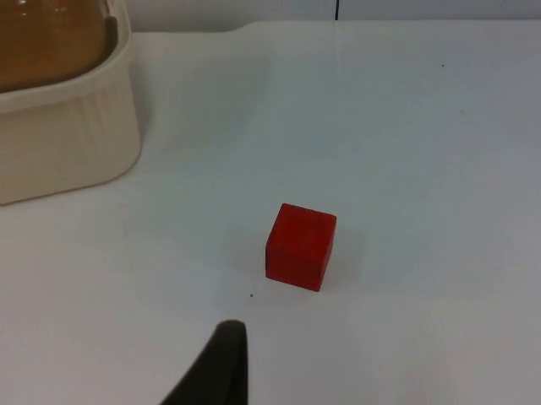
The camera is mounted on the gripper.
**How much is the distance from the surface at column 356, row 329 to the red block at column 301, row 246 in millimetres?**
81 mm

**In this picture, how far from the camera is the surface at column 369, row 273 in millimetres?**
451 mm

**distance from camera to the red block at column 301, row 246 in millimetres?**
410 mm

**What's the range from the camera to the surface at column 46, row 98 in millimetres?**
415 mm

**How far from the camera would you say the surface at column 402, row 147 is in millimetres?**
561 mm

**Find the depth of the surface at column 384, row 94. Answer in millimetres.**
625 mm

**Distance of the surface at column 381, row 116 from the lens in millimetres?**
595 mm

